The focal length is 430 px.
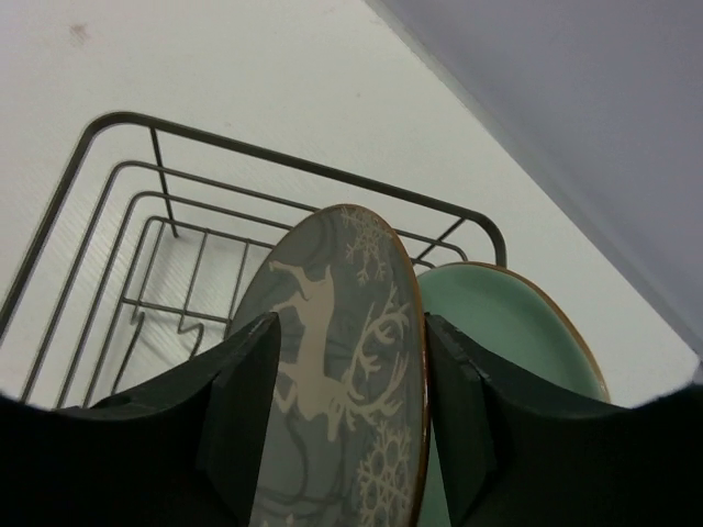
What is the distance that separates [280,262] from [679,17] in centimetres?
35.4

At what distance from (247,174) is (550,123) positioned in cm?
31.8

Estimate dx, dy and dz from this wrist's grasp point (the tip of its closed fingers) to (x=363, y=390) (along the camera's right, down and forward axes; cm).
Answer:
(0.6, 3.0, 2.2)

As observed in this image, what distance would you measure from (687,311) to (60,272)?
1.983 feet

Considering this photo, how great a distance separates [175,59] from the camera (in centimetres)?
37.2

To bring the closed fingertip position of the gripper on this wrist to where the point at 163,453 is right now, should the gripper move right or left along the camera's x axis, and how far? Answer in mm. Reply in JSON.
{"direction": "left", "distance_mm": 27}

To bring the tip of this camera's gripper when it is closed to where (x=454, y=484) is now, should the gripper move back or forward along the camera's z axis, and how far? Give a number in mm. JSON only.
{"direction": "back", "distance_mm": 44}

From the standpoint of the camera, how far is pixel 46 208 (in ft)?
0.972

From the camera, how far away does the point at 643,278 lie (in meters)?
0.474

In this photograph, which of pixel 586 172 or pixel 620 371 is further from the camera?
pixel 586 172

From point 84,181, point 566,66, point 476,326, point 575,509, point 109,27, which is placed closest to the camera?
point 575,509

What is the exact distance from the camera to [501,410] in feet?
0.233

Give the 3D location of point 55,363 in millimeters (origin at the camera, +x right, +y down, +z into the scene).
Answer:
(-191, 67, 279)

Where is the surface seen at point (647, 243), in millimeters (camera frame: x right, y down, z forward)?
(322, -20, 460)

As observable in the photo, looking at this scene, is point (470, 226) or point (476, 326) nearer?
point (476, 326)

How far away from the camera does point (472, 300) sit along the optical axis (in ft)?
0.800

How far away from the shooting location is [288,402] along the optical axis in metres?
0.217

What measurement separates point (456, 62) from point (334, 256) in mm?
356

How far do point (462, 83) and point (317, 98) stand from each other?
175 mm

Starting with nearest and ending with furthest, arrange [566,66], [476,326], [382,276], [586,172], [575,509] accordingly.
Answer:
1. [575,509]
2. [382,276]
3. [476,326]
4. [566,66]
5. [586,172]

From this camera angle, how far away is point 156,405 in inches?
2.76

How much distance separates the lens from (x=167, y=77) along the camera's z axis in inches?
14.34

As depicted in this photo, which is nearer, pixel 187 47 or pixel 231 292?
pixel 231 292

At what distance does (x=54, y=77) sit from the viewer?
336mm

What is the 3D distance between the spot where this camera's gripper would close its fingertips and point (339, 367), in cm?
4.9

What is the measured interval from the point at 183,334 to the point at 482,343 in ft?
0.665

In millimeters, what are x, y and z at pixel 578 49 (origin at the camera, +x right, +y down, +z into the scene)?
(209, -192, 388)
